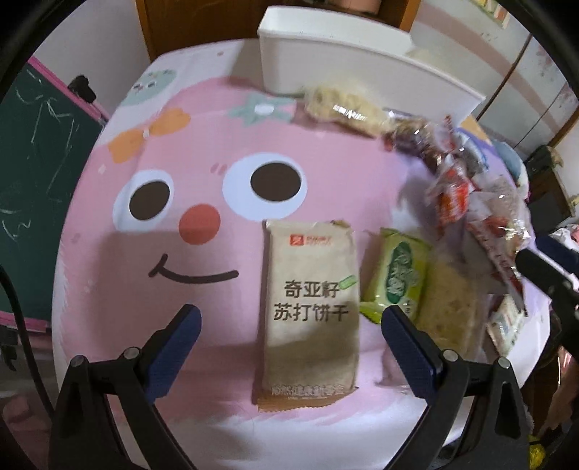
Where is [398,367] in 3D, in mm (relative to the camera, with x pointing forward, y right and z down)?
(129, 80, 88)

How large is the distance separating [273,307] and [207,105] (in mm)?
230

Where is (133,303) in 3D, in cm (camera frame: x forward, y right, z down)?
(13.1, -11.4, 4.4)

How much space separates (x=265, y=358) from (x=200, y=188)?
0.136 m

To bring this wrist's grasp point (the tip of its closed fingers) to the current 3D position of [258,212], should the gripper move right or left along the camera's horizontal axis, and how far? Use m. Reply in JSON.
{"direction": "left", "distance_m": 0.021}

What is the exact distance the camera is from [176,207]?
0.528 feet

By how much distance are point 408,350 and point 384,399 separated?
0.271ft

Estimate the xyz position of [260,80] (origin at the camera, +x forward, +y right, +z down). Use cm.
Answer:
(23.3, -3.7, -21.8)

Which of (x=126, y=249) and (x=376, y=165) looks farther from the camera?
(x=376, y=165)

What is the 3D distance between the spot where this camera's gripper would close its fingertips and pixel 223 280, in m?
0.047

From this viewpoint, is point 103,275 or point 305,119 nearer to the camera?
point 103,275

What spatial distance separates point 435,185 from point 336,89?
13.8 centimetres

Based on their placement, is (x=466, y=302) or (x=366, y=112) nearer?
(x=466, y=302)

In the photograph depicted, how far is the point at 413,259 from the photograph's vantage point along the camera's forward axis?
140mm

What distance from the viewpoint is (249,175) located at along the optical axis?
175 mm

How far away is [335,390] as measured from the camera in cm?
11.4

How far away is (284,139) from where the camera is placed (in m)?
0.192

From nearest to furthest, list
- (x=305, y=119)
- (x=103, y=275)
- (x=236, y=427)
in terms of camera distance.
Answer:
(x=236, y=427), (x=103, y=275), (x=305, y=119)

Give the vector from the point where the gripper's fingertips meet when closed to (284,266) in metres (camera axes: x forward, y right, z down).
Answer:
(0.008, -0.002, -0.021)

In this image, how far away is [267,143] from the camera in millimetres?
189

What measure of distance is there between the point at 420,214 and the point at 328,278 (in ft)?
0.370

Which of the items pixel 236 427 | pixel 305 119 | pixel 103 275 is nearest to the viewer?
pixel 236 427

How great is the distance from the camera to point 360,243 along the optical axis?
0.526 feet

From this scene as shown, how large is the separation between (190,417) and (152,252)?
124 millimetres

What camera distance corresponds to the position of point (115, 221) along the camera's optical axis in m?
0.152

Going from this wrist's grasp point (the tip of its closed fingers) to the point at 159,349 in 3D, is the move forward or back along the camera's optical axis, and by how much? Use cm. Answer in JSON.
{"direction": "back", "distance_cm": 6.3}

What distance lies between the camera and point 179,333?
8.2 cm
